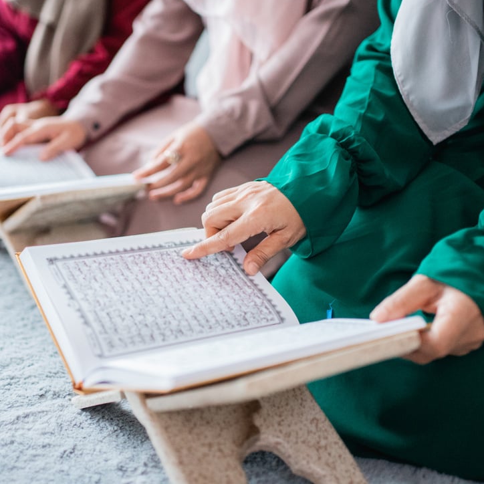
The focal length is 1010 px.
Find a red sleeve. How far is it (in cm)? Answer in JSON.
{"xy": [2, 48], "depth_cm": 173.8}
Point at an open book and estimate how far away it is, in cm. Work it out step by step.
Location: (172, 313)
Edges: (34, 297), (422, 326)
Span in pixels = √((422 − 34)² + (326 − 297)²) = 389 px
True span ≈ 35.8 cm
Depth = focal length × true span / span in pixels = 1010 × 35.8 / 389 = 93.0 cm
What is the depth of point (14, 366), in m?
1.195
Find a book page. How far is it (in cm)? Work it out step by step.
Location: (243, 354)
Edges: (84, 383), (423, 320)
Span in pixels = √((423 − 84)² + (383 − 320)²) = 345 px
True span ≈ 28.4 cm
Depth = focal length × true span / span in pixels = 1010 × 28.4 / 345 = 83.1 cm
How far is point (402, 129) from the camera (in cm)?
108.1
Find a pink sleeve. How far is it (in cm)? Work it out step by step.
Location: (142, 62)
Edges: (89, 131), (185, 5)
Span in pixels = √((185 − 89)² + (131 − 5)²) = 158 px
True span ≈ 24.1 cm
Depth = focal length × true span / span in pixels = 1010 × 24.1 / 158 = 154.1 cm
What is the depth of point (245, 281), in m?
0.991
